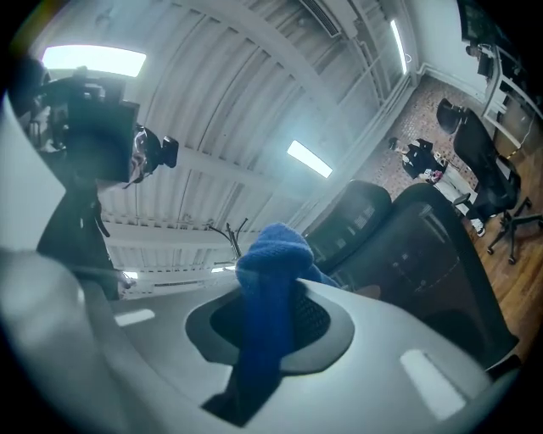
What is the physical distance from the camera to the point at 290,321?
0.078 meters

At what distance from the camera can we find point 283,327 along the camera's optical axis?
0.073 meters

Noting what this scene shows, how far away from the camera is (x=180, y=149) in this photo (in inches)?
50.10

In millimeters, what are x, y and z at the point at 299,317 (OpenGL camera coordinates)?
(19, -74, -77)

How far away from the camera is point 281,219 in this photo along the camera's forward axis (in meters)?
3.381

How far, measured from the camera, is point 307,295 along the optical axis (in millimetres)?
76

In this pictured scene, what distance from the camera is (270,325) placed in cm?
7.3

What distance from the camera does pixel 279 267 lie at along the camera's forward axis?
0.284 ft

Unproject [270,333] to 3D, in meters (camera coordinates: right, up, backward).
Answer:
(-0.002, -0.082, -0.071)

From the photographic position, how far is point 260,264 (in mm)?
85

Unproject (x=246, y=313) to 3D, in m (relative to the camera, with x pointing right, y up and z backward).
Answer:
(-0.019, -0.071, -0.078)

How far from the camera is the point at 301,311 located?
77 mm
